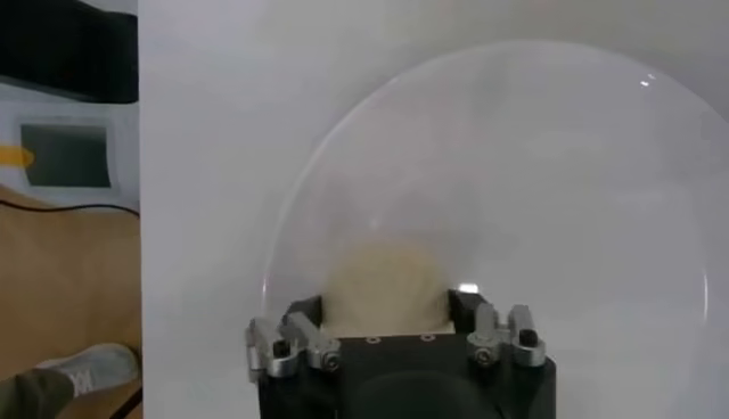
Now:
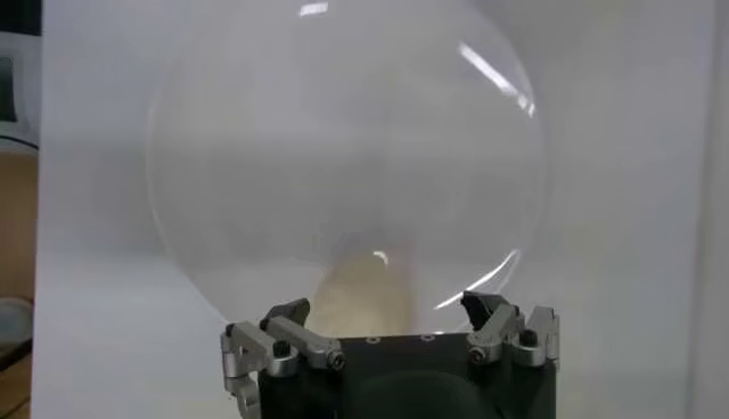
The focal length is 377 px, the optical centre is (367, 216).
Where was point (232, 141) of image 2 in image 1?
hidden
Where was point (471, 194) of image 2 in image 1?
[671, 335]
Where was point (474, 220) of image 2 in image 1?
[677, 370]
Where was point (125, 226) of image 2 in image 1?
[234, 395]
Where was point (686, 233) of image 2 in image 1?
out of view
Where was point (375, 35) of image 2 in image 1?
[536, 137]
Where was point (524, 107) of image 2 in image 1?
out of view
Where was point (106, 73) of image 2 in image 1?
[205, 214]
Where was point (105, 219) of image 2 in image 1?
[211, 388]
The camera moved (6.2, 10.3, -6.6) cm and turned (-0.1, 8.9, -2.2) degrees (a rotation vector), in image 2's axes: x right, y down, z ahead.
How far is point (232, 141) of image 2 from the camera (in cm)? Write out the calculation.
In image 1: hidden, so can't triangulate
Depth by eye ≈ 29.3 cm
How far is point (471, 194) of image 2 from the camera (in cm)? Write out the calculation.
In image 1: (671, 335)
Lens distortion: small
Corrected for the turn = (671, 335) rotated by (0.1, -8.9, 2.2) degrees = (580, 332)
Disparity in y = 332 − 194 = 138 px
Pixels from centre = 332 − 216 = 116 px
Depth = (focal length × move down − pixels from centre × move ahead) ÷ disparity = (377 × 10.3 − 116 × (-6.6)) ÷ 138 = (3883.1 − (-765.6)) ÷ 138 = 4648.7 ÷ 138 = 33.7 cm
